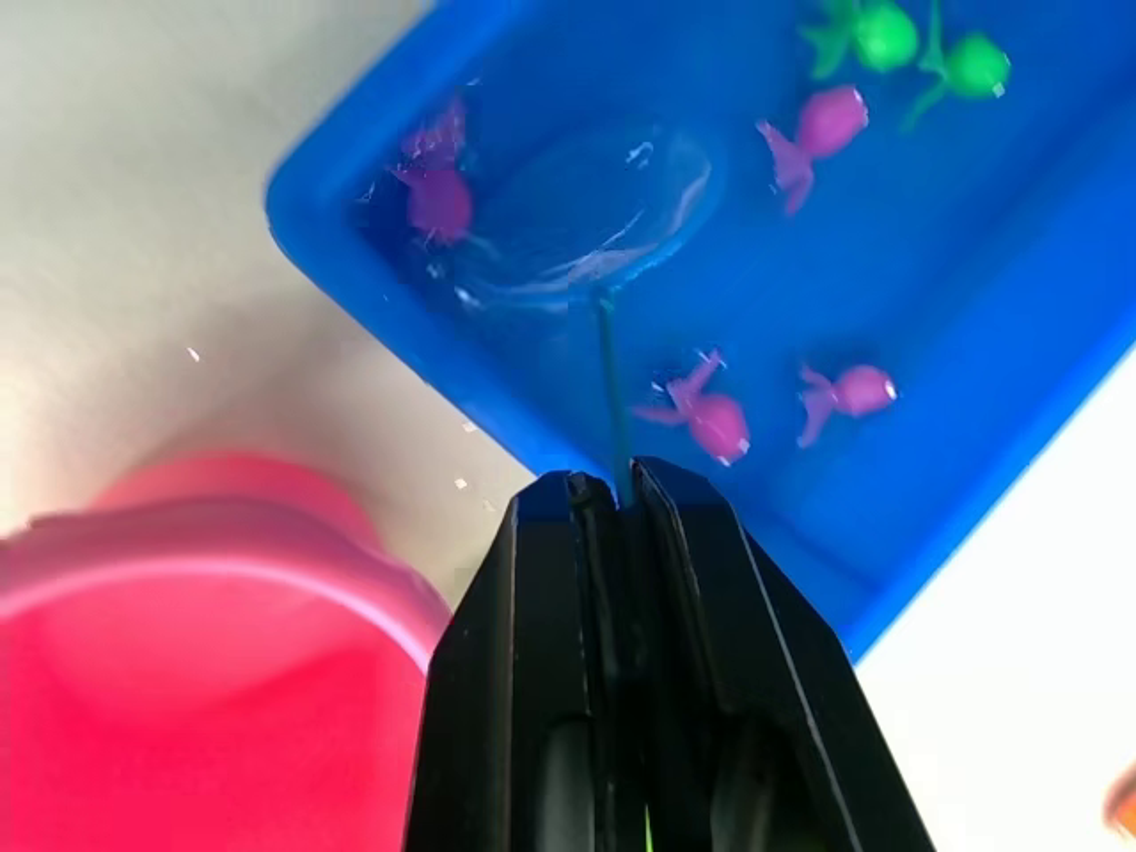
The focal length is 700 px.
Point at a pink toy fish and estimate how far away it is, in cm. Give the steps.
Location: (835, 114)
Endpoints: (774, 168), (866, 122)
Size in pixels = √((866 - 774)² + (168 - 122)²) = 103 px
Physical size ≈ 3.2 cm
Distance = focal length · physical size / size in pixels = 700 · 3.2 / 103 = 21.7 cm
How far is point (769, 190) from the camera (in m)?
0.20
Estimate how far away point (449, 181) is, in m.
0.18
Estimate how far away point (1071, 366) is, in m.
0.19
